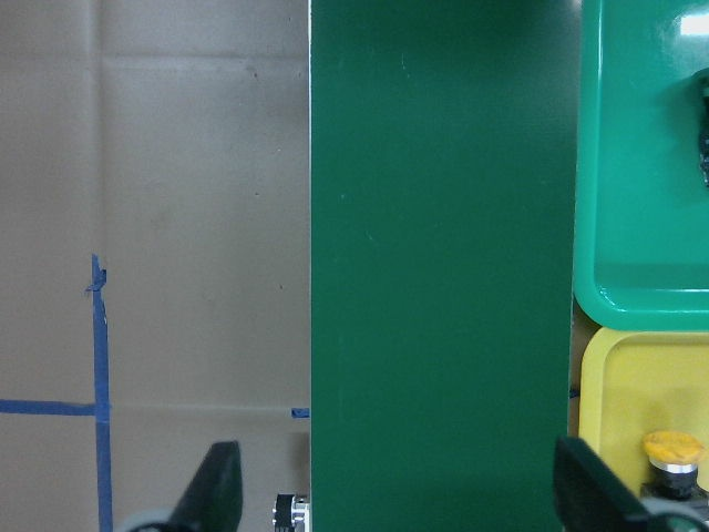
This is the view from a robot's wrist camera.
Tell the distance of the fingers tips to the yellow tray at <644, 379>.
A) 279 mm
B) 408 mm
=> A) 279 mm
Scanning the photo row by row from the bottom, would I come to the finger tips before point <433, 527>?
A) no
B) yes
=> A) no
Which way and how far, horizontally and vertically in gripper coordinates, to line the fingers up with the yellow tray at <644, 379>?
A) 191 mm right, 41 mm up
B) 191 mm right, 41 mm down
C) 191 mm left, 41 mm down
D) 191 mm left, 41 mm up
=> B) 191 mm right, 41 mm down
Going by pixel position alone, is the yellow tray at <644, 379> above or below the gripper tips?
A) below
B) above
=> B) above
